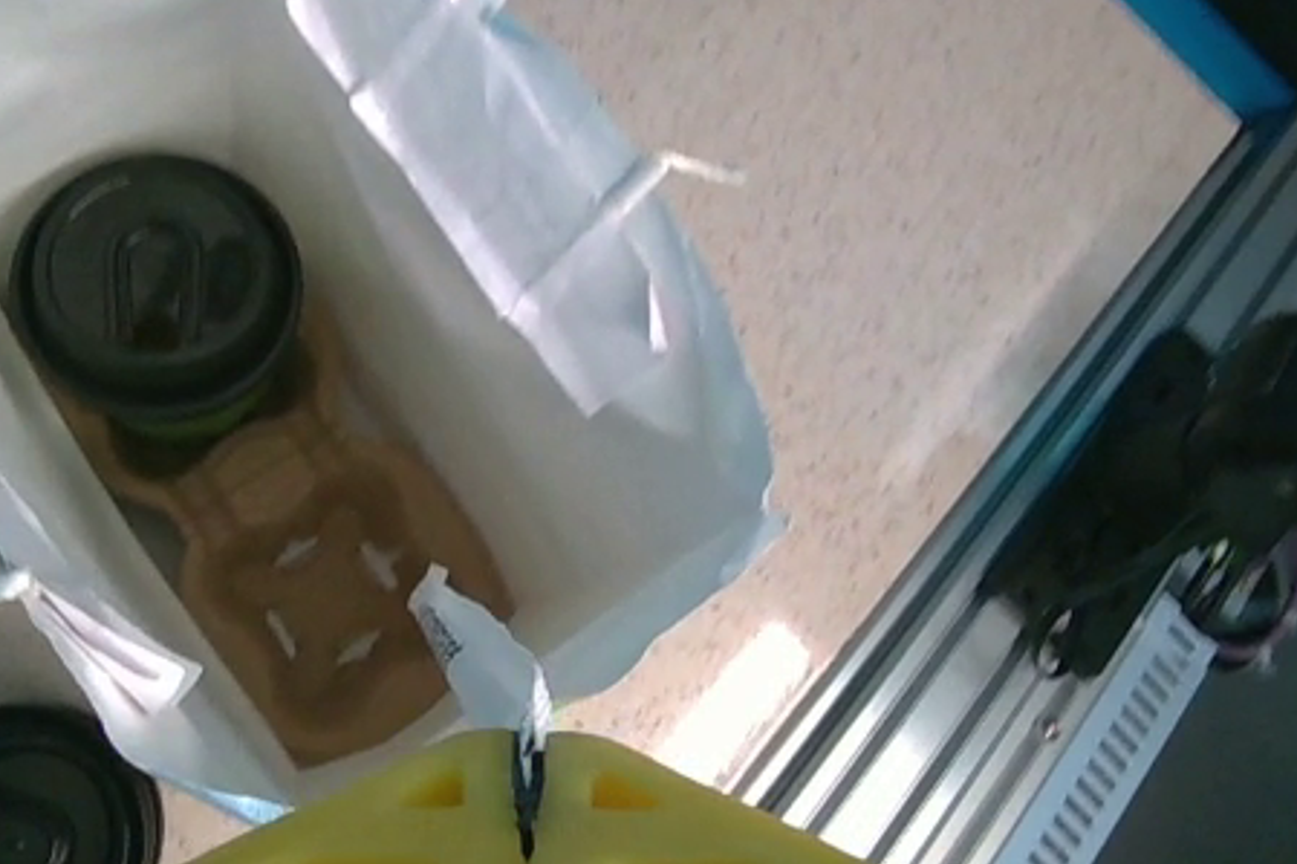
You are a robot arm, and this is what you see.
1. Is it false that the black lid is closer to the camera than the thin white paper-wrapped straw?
yes
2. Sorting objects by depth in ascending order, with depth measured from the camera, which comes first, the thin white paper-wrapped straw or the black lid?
the thin white paper-wrapped straw
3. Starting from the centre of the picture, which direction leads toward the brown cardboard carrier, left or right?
left
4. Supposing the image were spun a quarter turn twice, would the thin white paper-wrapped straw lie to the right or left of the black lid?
left
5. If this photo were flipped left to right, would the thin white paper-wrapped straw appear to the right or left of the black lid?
left
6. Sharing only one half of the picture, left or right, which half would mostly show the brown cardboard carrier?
left
